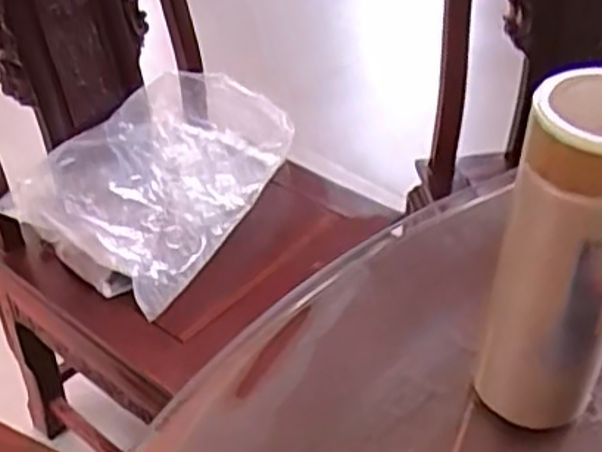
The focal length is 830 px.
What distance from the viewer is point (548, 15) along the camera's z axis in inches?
51.11

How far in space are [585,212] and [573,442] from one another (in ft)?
0.62

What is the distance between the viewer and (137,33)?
1.23 metres

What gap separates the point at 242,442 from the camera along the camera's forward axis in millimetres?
535

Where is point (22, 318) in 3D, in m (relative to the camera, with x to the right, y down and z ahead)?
(-0.427, 0.143, 1.235)

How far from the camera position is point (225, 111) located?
132.2 cm

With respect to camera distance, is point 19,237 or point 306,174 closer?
point 19,237

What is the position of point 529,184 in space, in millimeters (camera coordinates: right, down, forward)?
(118, -22, 460)

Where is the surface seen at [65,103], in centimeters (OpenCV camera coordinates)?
(-34.8, -18.2, 119.8)

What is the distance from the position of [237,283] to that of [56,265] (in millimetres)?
272

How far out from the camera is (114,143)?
1185mm

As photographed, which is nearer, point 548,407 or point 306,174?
point 548,407

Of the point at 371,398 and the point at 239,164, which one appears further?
the point at 239,164

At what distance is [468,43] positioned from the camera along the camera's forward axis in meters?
1.29

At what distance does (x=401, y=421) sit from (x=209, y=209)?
64.0 centimetres

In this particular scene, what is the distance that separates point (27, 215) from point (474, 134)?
2.338 feet

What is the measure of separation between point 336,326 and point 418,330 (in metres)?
0.06

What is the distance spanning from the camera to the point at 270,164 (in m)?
1.27

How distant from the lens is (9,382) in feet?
5.11

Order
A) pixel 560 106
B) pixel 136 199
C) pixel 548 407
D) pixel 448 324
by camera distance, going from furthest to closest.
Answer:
pixel 136 199
pixel 448 324
pixel 548 407
pixel 560 106

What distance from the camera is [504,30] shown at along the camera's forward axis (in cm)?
129.5

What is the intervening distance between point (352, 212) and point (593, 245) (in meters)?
0.80

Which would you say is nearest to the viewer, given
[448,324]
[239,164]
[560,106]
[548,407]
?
[560,106]
